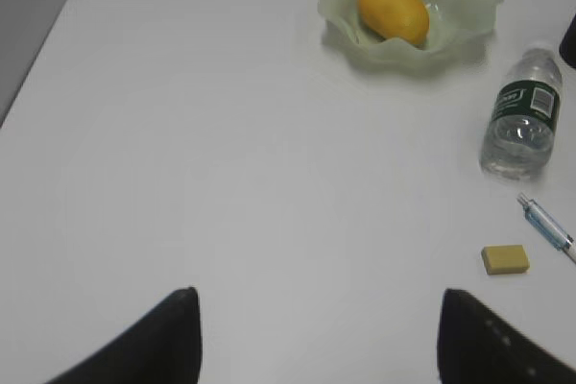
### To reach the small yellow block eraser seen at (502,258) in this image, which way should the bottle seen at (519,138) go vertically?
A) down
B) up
A) down

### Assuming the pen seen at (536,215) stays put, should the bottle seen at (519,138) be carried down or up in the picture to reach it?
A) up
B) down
B) down

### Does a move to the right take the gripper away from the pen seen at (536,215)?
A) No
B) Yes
A) No

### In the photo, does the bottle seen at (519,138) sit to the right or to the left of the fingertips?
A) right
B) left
A) right

